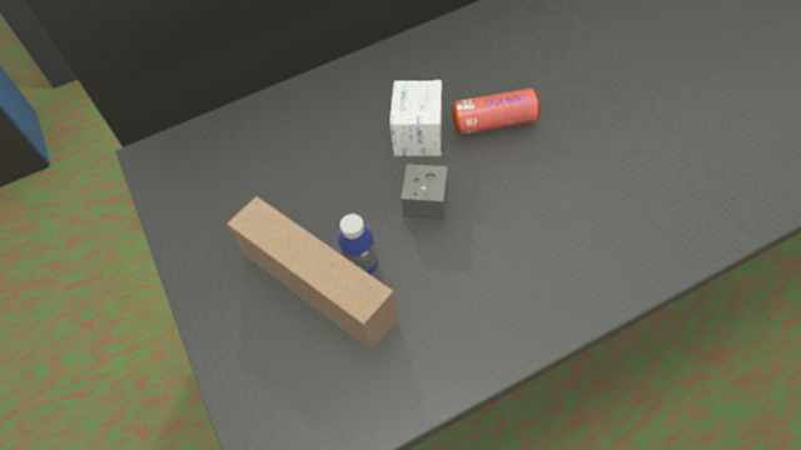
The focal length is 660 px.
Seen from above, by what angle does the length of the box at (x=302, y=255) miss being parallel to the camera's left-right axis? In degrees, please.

39°.

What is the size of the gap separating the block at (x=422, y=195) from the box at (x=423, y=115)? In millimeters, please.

55 mm.

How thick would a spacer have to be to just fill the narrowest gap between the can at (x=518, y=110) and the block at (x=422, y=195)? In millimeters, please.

92 mm.

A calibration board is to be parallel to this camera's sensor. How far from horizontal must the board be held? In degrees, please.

34°.

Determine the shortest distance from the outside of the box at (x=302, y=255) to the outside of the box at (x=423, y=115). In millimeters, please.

220 mm.

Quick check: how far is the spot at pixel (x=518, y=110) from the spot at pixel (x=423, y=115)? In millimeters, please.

156 mm.

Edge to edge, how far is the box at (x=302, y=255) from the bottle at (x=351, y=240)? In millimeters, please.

13 mm.

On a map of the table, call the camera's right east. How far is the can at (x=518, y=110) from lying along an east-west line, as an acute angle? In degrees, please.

9°.

